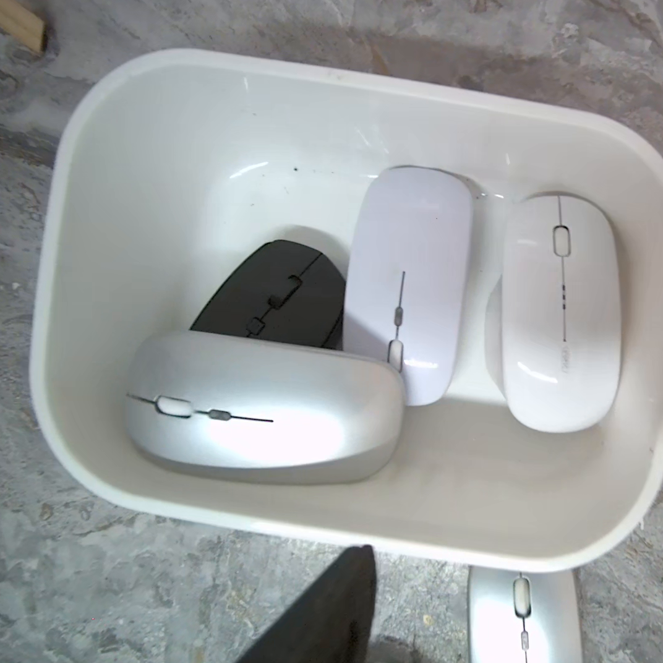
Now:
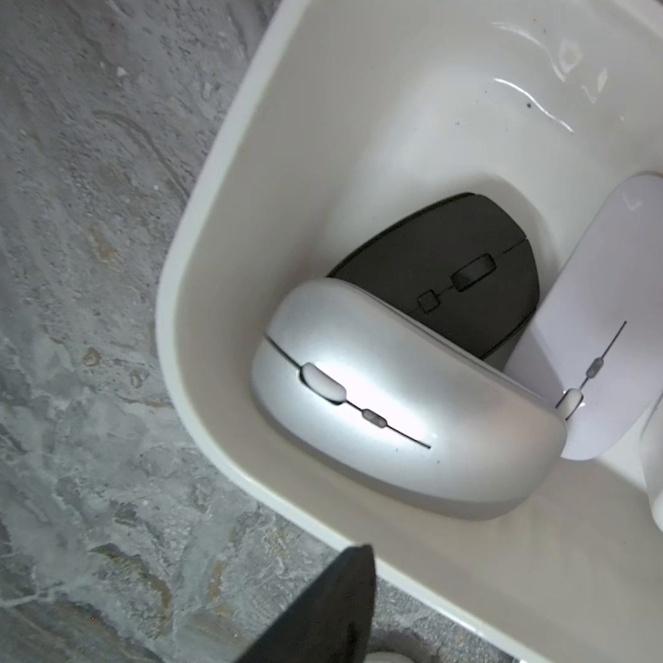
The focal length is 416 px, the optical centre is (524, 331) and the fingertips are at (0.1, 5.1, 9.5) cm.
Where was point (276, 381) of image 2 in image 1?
[144, 424]
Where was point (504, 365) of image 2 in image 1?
[344, 352]
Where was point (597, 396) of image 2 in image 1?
[412, 337]
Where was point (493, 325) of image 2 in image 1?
[316, 323]
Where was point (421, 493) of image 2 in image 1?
[297, 465]
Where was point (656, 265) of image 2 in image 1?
[411, 224]
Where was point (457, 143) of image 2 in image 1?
[256, 216]
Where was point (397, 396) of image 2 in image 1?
[230, 390]
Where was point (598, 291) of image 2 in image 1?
[378, 261]
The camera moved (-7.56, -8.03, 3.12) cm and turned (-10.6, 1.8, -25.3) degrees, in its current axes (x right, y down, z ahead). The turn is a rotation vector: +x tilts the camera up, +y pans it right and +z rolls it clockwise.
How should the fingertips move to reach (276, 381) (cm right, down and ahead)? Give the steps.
Same point in image 1: (144, 424)
Lens distortion: small
With the camera's turn undone = (144, 424) rotated by (10.6, -1.8, 25.3) degrees = (128, 169)
Parallax in y = 169 - 381 = -212 px
Pixels from centre = 169 - 331 = -162 px
Depth = (focal length * move down - pixels from centre * move ahead) / parallax = (416 * (-8.03) - (-162) * 3.12) / (-212) = (-3340.48 - (-505.44)) / (-212) = -2835.04 / (-212) = 13.4 cm
Right of the camera = (x - centre x) * depth / focal length = (276 - 524) * 13.4 / 416 = -8.0 cm
Down from the camera = (y - centre y) * depth / focal length = (381 - 331) * 13.4 / 416 = 1.6 cm
From the fingertips = (right, down, depth) - fingertips = (-8.0, 1.6, 13.4) - (0.1, 5.1, 9.5) = (-8.1, -3.5, 3.9) cm
Between the fingers? no
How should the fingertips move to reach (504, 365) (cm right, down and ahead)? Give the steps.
Same point in image 1: (344, 352)
Lens distortion: small
With the camera's turn undone = (344, 352) rotated by (10.6, -1.8, 25.3) degrees = (350, 191)
Parallax in y = 191 - 365 = -174 px
Pixels from centre = 191 - 331 = -140 px
Depth = (focal length * move down - pixels from centre * move ahead) / parallax = (416 * (-8.03) - (-140) * 3.12) / (-174) = (-3340.48 - (-436.8)) / (-174) = -2903.68 / (-174) = 16.7 cm
Right of the camera = (x - centre x) * depth / focal length = (504 - 524) * 16.7 / 416 = -0.8 cm
Down from the camera = (y - centre y) * depth / focal length = (365 - 331) * 16.7 / 416 = 1.4 cm
From the fingertips = (right, down, depth) - fingertips = (-0.8, 1.4, 16.7) - (0.1, 5.1, 9.5) = (-0.9, -3.7, 7.2) cm
Between the fingers? no
